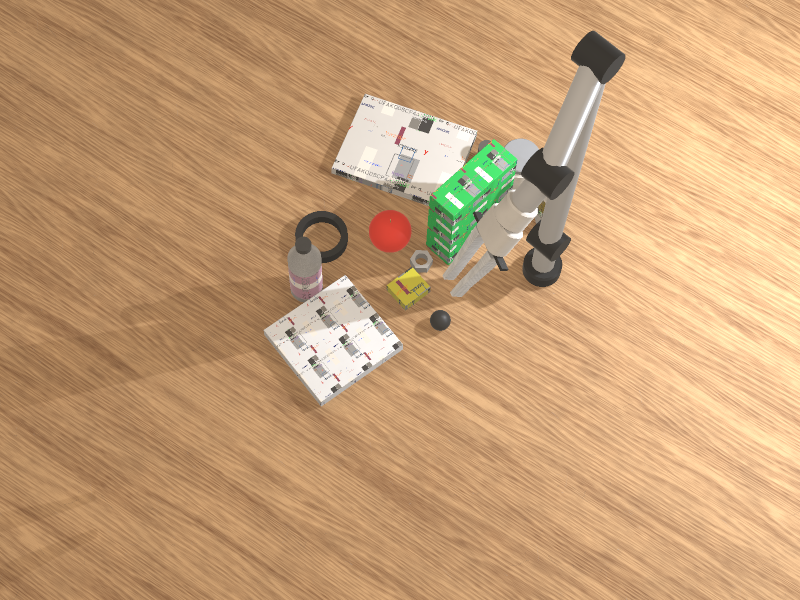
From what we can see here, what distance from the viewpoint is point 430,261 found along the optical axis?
309.9cm

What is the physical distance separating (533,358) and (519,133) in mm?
493

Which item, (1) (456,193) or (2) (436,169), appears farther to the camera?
(2) (436,169)

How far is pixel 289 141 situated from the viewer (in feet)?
10.59

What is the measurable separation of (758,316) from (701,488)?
37.3 centimetres

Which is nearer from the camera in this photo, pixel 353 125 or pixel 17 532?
pixel 17 532

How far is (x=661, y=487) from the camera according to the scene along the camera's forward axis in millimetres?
2939

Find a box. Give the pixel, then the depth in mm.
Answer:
[408, 288], 3071 mm

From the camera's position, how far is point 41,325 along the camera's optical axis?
304.9 cm

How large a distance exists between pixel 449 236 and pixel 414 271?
11.8 centimetres

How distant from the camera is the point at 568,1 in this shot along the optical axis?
3.38 meters

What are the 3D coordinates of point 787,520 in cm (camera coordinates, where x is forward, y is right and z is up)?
(291.8, 70.5, -40.1)

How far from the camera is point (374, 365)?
300.7 centimetres

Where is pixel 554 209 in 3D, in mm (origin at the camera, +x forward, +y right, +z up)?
(2855, 275, 161)

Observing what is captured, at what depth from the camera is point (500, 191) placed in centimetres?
304.2

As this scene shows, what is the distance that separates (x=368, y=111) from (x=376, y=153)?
0.10 metres

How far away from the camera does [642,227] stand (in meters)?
3.16
